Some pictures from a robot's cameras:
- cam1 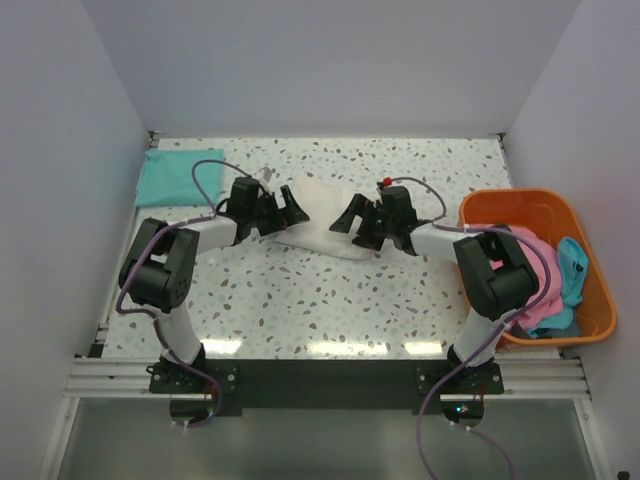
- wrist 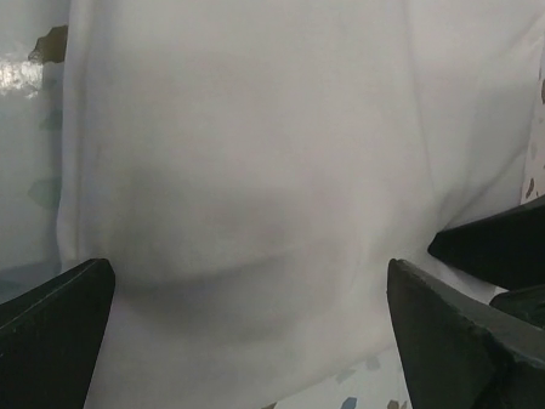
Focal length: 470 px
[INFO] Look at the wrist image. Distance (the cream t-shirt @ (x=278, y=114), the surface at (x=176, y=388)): 11.1 cm
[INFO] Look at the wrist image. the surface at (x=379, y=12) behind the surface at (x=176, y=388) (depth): 3.0 cm
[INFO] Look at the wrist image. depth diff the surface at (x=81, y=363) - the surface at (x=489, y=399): 4.3 cm
